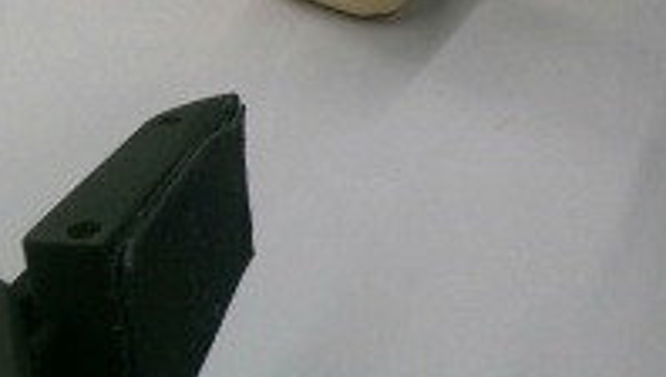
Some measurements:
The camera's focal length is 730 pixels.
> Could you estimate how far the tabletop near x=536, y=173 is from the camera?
~11.5 inches
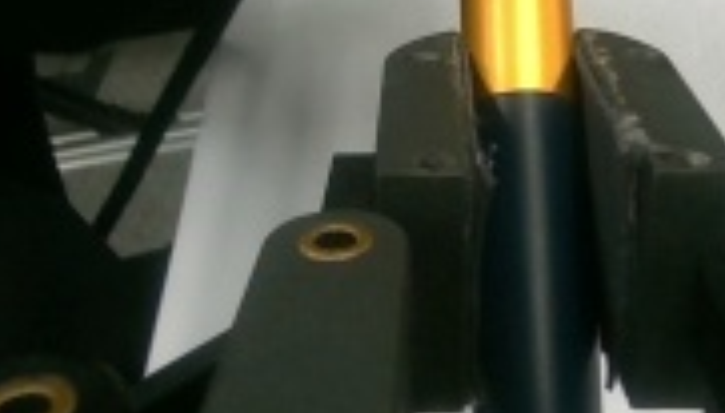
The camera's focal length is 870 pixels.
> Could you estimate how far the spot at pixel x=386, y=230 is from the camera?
~3.0 inches
